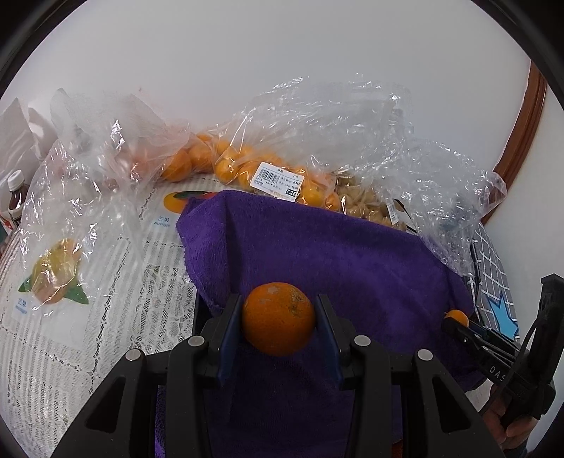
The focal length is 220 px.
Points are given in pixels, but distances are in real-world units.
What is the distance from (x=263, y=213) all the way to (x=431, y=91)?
0.411m

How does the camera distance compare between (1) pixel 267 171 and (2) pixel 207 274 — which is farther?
(1) pixel 267 171

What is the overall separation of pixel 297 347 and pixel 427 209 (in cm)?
30.0

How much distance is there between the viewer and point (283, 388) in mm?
120

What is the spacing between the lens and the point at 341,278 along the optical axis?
205 millimetres

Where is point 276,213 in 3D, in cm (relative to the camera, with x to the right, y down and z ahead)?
(-0.2, -2.9, 20.2)

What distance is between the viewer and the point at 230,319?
0.093 metres

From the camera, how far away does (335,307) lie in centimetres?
17.9

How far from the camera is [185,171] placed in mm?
237

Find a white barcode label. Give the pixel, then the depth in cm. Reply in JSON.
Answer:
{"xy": [277, 180], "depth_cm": 25.5}

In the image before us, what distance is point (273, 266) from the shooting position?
19.0cm

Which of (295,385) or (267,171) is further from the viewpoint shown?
(267,171)

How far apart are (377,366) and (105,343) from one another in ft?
0.523

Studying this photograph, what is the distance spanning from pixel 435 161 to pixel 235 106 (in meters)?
0.310

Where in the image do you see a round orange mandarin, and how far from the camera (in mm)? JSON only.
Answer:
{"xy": [279, 319], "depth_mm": 100}

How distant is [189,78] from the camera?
0.232m

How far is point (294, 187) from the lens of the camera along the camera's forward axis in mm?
253

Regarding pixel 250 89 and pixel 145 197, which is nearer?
pixel 145 197

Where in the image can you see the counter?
[88, 335]

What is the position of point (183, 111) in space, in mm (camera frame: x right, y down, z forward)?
(-148, -208, 268)

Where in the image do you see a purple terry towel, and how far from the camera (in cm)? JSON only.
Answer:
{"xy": [335, 254], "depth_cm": 22.6}
